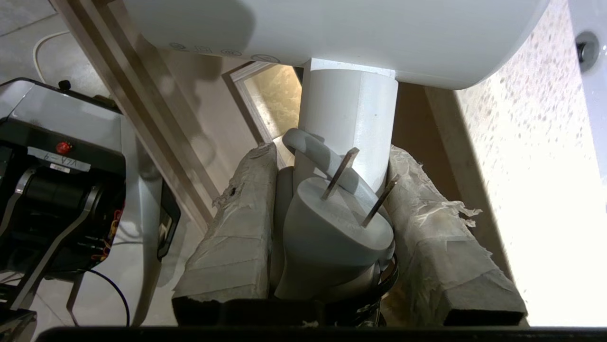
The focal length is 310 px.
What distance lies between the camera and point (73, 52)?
0.857 metres

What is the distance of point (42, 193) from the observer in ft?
2.406

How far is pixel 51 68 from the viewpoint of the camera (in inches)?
33.54

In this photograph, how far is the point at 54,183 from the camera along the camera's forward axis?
2.423 feet

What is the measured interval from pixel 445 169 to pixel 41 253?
0.898 metres

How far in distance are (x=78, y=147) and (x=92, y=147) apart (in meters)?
0.029

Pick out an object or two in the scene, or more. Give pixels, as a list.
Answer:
- grey plug [332, 228]

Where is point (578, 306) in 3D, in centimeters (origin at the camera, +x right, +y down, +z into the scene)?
(31.9, 15.4, 35.4)

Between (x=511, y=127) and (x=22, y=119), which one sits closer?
(x=511, y=127)

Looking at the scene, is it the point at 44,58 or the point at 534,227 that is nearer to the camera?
the point at 534,227

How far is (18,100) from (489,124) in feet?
2.862

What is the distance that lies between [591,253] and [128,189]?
2.787 feet

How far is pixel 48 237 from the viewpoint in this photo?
732 millimetres

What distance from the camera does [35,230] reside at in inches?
28.75

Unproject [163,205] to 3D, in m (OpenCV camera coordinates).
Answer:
(-0.361, 0.085, 0.792)

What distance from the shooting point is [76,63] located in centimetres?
86.5

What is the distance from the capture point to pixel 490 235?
30.8cm

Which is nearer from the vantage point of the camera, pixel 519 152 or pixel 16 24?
pixel 519 152
